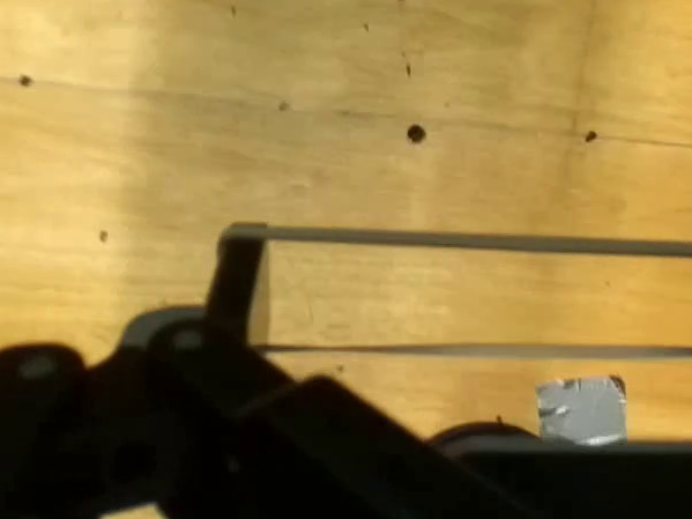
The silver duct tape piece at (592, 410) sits 46.8cm from the camera.
